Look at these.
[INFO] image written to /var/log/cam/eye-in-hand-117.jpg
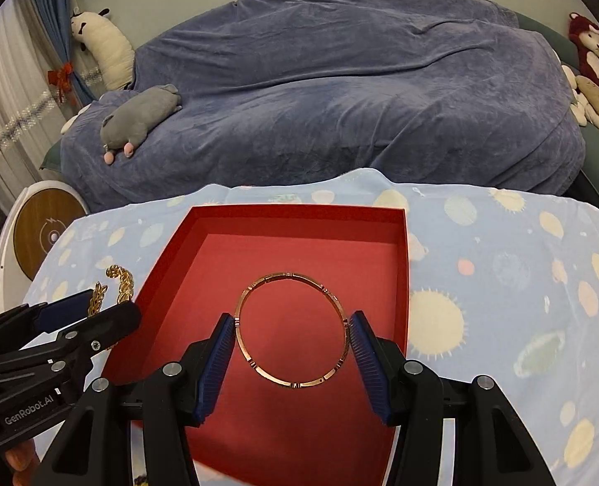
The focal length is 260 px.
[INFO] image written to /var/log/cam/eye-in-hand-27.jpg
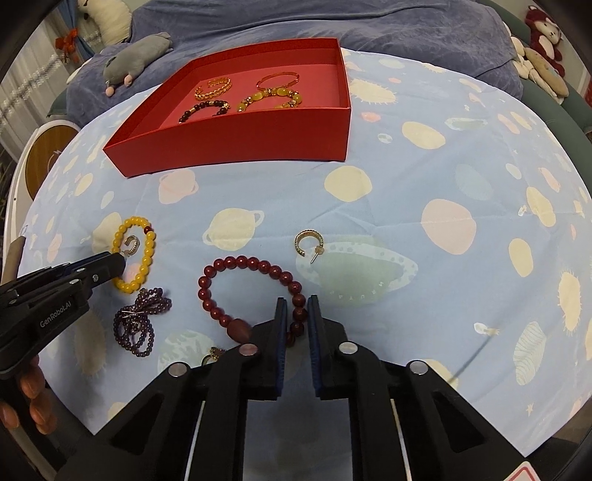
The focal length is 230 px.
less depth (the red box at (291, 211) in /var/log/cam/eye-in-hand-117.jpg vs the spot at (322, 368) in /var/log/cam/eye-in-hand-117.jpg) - the spot at (322, 368) in /var/log/cam/eye-in-hand-117.jpg
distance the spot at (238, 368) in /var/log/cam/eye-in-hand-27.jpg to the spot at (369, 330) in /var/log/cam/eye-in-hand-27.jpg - 7.7 centimetres
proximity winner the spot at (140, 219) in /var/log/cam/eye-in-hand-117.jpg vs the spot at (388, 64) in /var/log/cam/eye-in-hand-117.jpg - the spot at (140, 219) in /var/log/cam/eye-in-hand-117.jpg
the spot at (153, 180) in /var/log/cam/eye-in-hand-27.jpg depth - 18.9 centimetres
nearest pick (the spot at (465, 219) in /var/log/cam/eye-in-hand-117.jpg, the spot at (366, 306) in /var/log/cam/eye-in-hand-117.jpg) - the spot at (366, 306) in /var/log/cam/eye-in-hand-117.jpg
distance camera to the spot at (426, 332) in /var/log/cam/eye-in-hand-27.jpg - 11.1 centimetres
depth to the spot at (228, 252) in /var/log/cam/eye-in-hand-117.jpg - 29.7 centimetres
